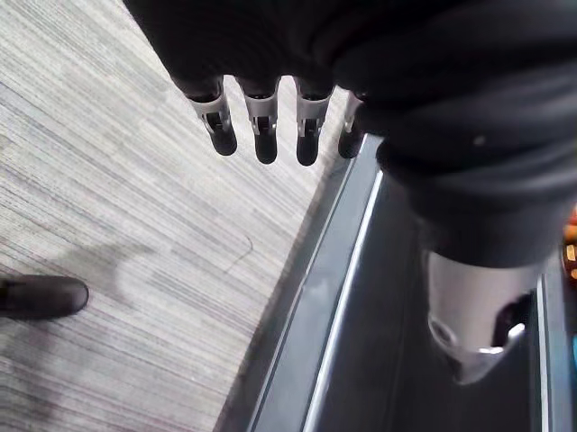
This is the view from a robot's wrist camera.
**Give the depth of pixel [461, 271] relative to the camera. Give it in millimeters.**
approximately 72 mm

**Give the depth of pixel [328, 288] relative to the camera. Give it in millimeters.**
approximately 585 mm

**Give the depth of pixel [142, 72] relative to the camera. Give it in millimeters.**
approximately 592 mm

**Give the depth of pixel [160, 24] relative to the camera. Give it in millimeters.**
approximately 72 mm

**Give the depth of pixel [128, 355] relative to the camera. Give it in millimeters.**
approximately 479 mm

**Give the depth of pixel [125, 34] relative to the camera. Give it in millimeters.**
approximately 589 mm

